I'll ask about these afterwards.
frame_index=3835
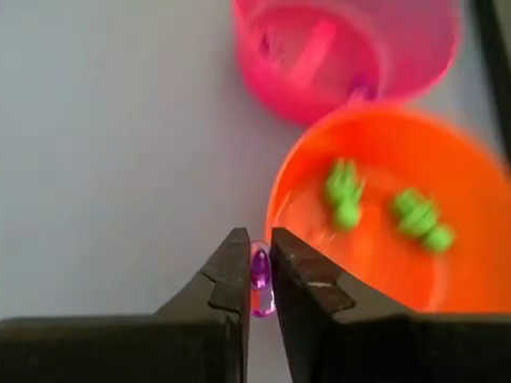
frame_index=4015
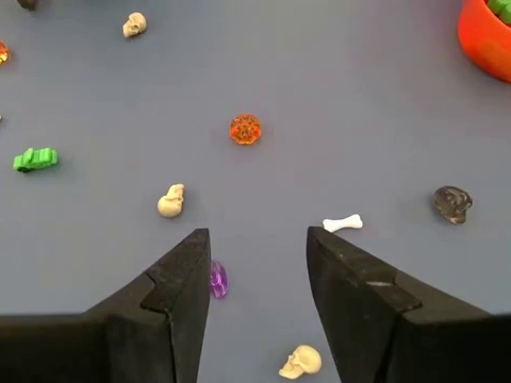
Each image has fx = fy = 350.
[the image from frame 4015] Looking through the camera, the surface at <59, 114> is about 27cm away.
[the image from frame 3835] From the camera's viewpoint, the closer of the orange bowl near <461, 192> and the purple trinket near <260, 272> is the purple trinket.
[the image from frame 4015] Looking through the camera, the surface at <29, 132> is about 27cm away.
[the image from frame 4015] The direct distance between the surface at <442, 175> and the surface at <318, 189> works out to 8cm.
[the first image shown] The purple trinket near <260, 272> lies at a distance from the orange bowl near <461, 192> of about 13cm.
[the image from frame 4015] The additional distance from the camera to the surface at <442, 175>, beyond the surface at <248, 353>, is 4cm.
